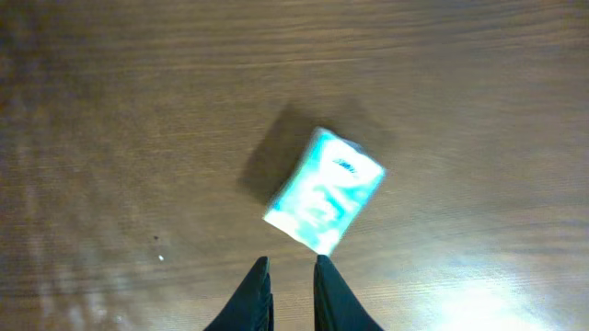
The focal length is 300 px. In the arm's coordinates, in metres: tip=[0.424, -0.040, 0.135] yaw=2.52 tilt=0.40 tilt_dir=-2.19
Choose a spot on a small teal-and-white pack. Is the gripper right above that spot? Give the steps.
Small teal-and-white pack: at (322, 198)
Spot straight below the gripper: (293, 207)
Error right in the picture: about 0.020 m
Error up in the picture: about 0.006 m
Picture right, in the arm's axes = (cos(yaw), sin(yaw)) = (cos(2.52), sin(2.52)) = (-0.813, 0.582)
Picture up, in the arm's axes = (-sin(yaw), cos(yaw)) = (-0.582, -0.813)
Move = error right * picture right + error up * picture up = 0.020 * (-0.813, 0.582) + 0.006 * (-0.582, -0.813) = (-0.020, 0.007) m
Goal = tip + move = (0.424, -0.040) + (-0.020, 0.007) = (0.404, -0.033) m
Distance to move = sqrt((-0.020)^2 + 0.007^2) = 0.021 m
Lined up (within 0.02 m)? 0.021 >= 0.02, so no
